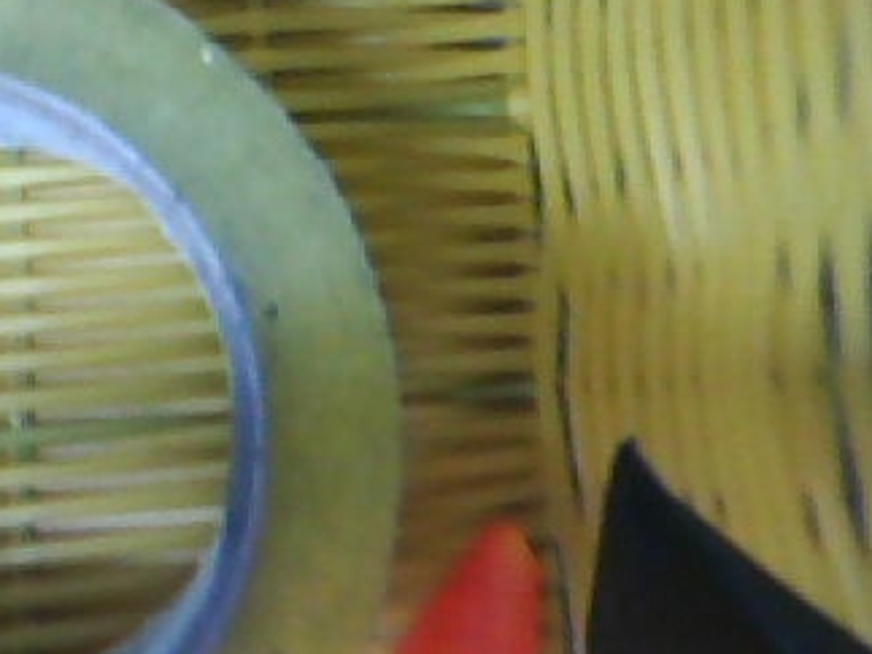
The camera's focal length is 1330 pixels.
- Compute the up-down displacement of the yellow basket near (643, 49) from the gripper's pointing axis in the end effector's frame.
[A] 0.034 m up [B] 0.034 m down
- [A] 0.034 m up
- How far across, left or right, is the yellow basket from the jaws?
[A] 0.046 m left [B] 0.046 m right
- [B] 0.046 m right
- If I'm looking through this camera, how far away is the yellow basket?
[A] 0.046 m [B] 0.166 m [C] 0.087 m
- [B] 0.166 m
